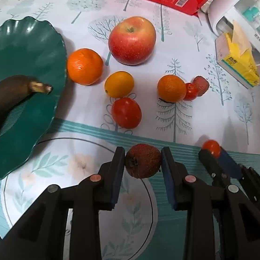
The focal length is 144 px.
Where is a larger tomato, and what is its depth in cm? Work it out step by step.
Pixel: (126, 112)
Edge pixels: (115, 100), (138, 125)
Size in the image = √((138 − 115)² + (125 − 100)²) = 34 px
Actual size ≈ 3.7 cm
Distance from the camera = focal length × actual size / size in the image = 144 × 3.7 / 34 = 15.7 cm
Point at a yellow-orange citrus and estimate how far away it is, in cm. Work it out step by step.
Pixel: (119, 83)
Edge pixels: (104, 84), (134, 84)
Size in the image = 134 − 104 = 30 px
Actual size ≈ 3.5 cm
Distance from the camera = focal length × actual size / size in the image = 144 × 3.5 / 30 = 16.8 cm
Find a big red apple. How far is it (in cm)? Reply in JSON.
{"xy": [131, 40], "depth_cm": 15.8}
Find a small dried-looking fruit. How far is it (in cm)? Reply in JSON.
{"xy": [143, 160], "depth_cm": 11.3}
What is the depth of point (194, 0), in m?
0.27
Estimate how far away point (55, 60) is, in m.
0.15
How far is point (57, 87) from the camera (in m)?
0.14
